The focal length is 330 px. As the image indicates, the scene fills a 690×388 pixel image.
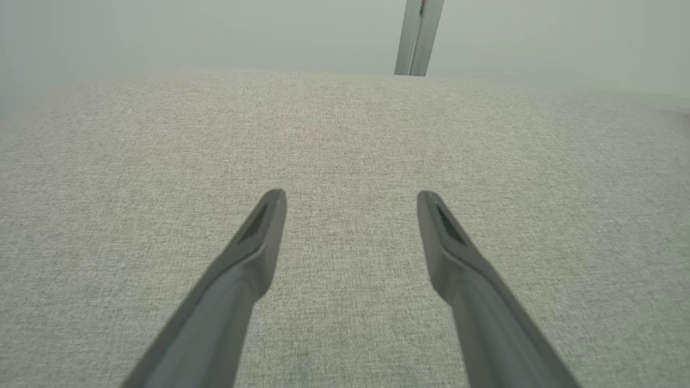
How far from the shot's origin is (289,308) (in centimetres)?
17.3

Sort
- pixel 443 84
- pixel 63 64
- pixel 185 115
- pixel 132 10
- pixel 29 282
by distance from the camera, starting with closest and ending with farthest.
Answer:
pixel 29 282 → pixel 185 115 → pixel 443 84 → pixel 132 10 → pixel 63 64

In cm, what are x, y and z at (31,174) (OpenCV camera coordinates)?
(-23.8, -1.5, 23.4)

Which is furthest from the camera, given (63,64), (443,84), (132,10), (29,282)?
(63,64)

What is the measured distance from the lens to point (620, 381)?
16.2cm

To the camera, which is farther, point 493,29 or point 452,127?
point 493,29

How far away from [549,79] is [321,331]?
85.5cm

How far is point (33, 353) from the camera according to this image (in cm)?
14.8

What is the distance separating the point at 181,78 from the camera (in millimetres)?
373

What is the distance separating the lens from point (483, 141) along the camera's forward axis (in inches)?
11.74

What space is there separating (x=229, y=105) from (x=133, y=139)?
0.303 feet

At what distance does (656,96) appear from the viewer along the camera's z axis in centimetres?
46.8

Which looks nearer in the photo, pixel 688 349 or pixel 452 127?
pixel 688 349

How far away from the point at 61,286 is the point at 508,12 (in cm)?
82.8

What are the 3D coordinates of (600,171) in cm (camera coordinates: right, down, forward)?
(22.4, -2.0, 27.8)

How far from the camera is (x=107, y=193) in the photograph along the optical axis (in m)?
0.221

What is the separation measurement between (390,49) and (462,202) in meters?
0.568

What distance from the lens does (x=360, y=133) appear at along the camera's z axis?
0.963 ft

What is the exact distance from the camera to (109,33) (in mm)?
641

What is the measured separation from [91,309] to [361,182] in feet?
0.586

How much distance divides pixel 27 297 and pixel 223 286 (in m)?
0.175

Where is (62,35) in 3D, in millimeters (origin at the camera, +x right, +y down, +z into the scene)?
(-592, -333, 635)
